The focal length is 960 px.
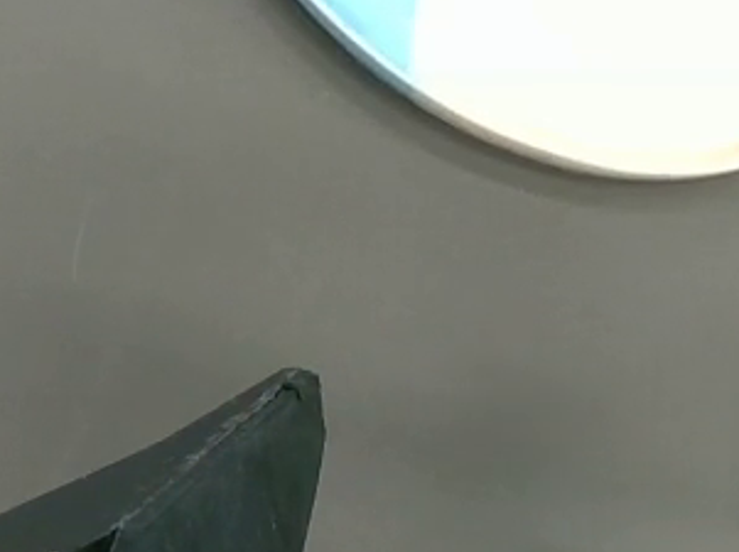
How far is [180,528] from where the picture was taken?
101 mm

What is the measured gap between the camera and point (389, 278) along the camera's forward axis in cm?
21.6

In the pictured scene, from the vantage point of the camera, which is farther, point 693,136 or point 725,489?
point 693,136

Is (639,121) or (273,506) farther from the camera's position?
(639,121)

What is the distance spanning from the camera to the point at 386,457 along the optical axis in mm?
202

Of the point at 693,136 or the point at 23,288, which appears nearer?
the point at 23,288

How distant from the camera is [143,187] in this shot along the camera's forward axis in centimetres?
21.2

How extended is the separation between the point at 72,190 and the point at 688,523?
0.151m

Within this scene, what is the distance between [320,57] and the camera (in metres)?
0.232

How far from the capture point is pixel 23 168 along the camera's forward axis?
0.208 meters

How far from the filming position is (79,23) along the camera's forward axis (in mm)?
222

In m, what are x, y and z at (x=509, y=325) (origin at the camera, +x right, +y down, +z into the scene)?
(0.032, 0.011, 0.218)

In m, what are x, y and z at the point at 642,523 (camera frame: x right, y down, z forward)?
(0.061, 0.055, 0.207)

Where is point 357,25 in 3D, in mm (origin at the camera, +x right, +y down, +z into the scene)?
(-2, -59, 231)

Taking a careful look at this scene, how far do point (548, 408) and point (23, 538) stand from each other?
141 millimetres

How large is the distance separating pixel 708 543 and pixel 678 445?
0.076 feet

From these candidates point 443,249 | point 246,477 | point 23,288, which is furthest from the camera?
point 443,249

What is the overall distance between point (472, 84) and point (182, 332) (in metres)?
0.090

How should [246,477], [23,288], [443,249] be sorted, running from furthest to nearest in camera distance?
[443,249]
[23,288]
[246,477]

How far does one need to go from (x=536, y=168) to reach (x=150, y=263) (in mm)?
92

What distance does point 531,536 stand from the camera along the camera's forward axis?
0.663 ft

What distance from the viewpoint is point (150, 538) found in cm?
9.5

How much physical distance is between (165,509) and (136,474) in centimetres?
1.1
